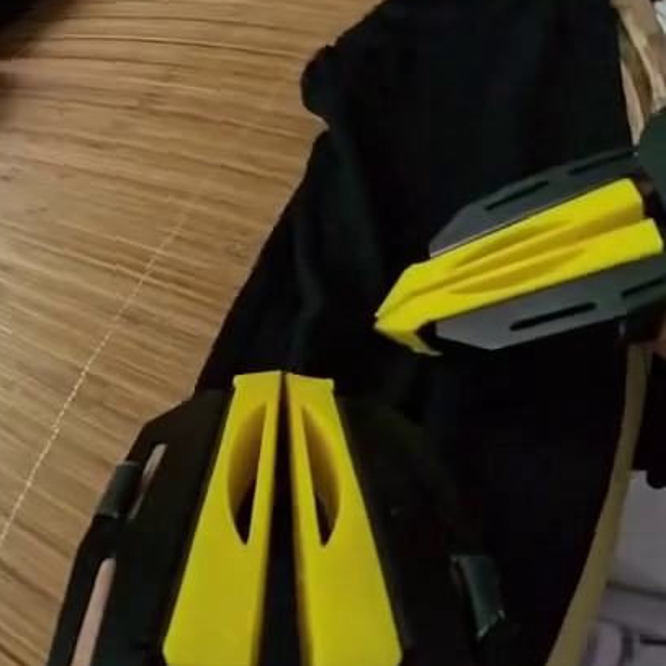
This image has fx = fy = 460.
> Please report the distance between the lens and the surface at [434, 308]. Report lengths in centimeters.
Roughly 19.0 centimeters.
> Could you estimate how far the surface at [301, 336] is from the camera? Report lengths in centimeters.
Roughly 22.6 centimeters.
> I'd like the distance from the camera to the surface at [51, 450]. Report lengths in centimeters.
Roughly 20.6 centimeters.
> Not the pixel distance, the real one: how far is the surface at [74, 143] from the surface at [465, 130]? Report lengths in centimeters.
Roughly 28.9 centimeters.
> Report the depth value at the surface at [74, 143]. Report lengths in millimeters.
Roughly 310 millimeters.
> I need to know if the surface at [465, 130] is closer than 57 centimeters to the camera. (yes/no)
Yes.
